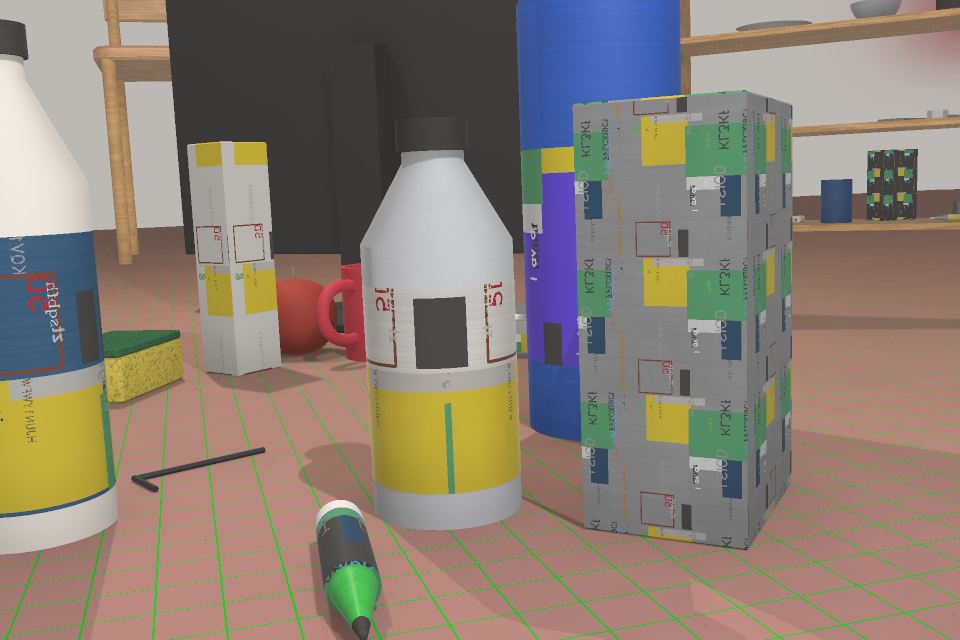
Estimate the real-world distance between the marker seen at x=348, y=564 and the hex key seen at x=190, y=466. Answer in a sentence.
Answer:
A straight line from the marker seen at x=348, y=564 to the hex key seen at x=190, y=466 would be 209 millimetres long.
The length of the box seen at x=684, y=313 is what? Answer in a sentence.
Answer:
Tip to tip, the box seen at x=684, y=313 measures about 165 millimetres.
